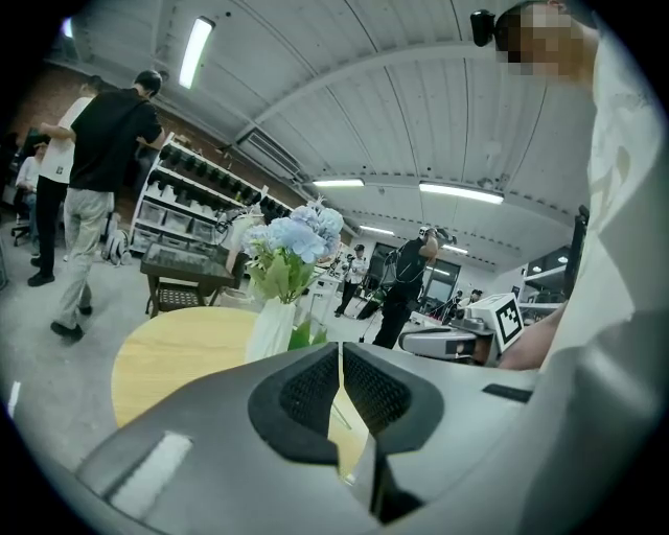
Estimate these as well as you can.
Q1. Has pixel (409, 169) got more than 10 feet of space between it and the camera?
A1. no

Q2. which one closer to camera, pixel (264, 187) or pixel (289, 140)? Tell me briefly.
A2. Closer: pixel (289, 140)

Q3. I want to know how far pixel (289, 140) is from pixel (262, 186). Tell me briefly.
A3. Around 4.3 feet, point to point.

